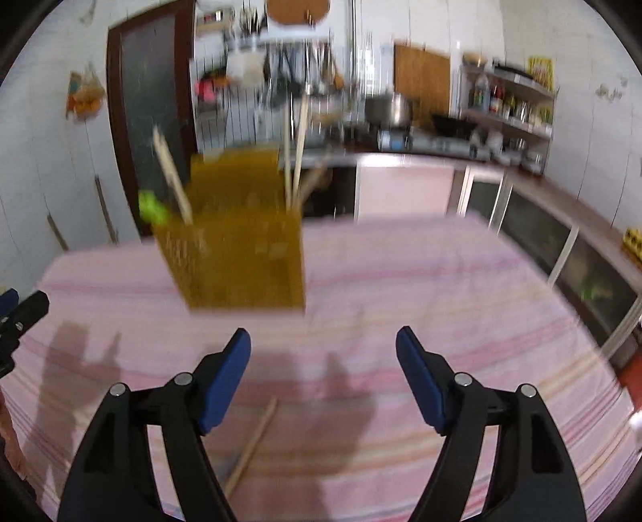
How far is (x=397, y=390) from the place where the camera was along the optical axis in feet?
0.647

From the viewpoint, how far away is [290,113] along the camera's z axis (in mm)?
1143

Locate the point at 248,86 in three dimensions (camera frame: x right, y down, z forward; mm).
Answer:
(-388, -940, 1028)

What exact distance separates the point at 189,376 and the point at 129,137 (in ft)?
5.898

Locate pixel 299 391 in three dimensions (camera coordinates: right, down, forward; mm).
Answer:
(-20, 115, 202)

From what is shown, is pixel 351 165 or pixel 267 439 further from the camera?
pixel 351 165

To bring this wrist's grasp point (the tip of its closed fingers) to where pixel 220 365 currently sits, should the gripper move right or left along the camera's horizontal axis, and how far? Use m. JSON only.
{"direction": "left", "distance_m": 0.040}

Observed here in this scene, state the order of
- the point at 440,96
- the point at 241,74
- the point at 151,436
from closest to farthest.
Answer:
the point at 151,436 < the point at 241,74 < the point at 440,96

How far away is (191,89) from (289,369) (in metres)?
1.559

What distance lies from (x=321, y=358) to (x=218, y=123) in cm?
146.0

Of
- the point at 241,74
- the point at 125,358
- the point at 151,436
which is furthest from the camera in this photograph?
the point at 241,74

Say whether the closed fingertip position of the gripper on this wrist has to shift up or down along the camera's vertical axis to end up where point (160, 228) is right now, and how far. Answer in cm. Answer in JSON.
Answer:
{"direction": "up", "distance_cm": 7.1}

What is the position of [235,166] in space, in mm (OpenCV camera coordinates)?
(-96, -108, 249)

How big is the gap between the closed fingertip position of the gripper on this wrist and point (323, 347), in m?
0.122

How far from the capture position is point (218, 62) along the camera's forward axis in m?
0.954

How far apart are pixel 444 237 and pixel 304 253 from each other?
0.243m

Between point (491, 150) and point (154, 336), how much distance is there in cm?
198.5

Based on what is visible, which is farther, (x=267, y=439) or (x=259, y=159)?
(x=259, y=159)

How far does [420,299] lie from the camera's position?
0.287 metres

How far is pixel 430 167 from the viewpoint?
1.039 meters

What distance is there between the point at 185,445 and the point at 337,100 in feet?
5.035

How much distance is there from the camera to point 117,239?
142.7 centimetres

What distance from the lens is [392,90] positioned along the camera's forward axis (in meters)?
1.220

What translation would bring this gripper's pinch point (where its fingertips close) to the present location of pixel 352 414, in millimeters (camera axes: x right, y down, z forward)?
(25, 93, 53)

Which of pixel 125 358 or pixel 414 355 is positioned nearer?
pixel 414 355

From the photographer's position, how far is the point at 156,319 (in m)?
0.263

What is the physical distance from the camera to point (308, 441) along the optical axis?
6.46 inches
